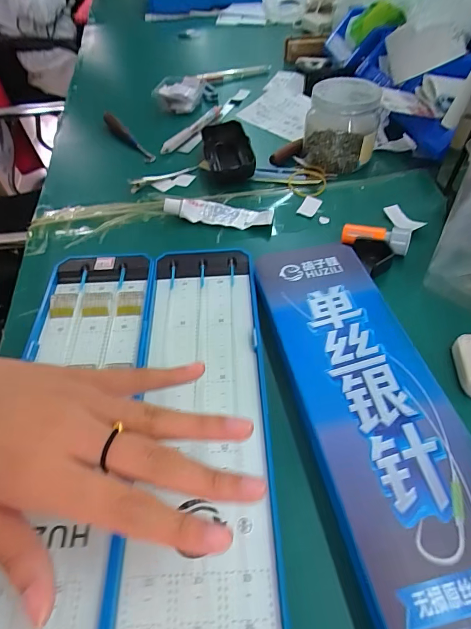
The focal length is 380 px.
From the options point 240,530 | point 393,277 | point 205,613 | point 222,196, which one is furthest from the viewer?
point 222,196

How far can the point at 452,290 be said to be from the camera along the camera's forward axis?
32.2cm

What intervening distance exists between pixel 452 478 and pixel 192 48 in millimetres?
1077

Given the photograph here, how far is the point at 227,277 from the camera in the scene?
0.34m

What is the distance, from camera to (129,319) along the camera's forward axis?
1.024ft

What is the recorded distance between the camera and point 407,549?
187 mm

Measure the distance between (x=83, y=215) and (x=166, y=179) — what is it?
0.11 m

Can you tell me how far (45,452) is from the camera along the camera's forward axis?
0.17 metres

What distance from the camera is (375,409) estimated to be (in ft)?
0.77

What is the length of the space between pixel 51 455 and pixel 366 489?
16.0 centimetres

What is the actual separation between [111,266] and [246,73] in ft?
1.70

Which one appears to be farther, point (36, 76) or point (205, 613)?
point (36, 76)

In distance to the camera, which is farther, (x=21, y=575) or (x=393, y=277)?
(x=393, y=277)

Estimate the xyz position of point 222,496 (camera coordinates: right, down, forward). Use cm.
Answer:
(-0.6, 8.5, 17.9)

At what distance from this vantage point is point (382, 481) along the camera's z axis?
20.7cm

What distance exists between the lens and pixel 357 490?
0.674 ft

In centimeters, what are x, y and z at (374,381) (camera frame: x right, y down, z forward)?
(9.0, 4.3, 24.6)

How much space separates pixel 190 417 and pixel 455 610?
0.15 m

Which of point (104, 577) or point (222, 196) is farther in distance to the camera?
point (222, 196)

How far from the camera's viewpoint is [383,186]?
42.8 cm

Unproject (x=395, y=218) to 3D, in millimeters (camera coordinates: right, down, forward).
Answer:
(166, -99, 395)

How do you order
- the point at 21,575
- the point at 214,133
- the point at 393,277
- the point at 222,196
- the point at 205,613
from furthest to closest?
the point at 214,133, the point at 222,196, the point at 393,277, the point at 205,613, the point at 21,575

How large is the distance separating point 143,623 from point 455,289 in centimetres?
31.7
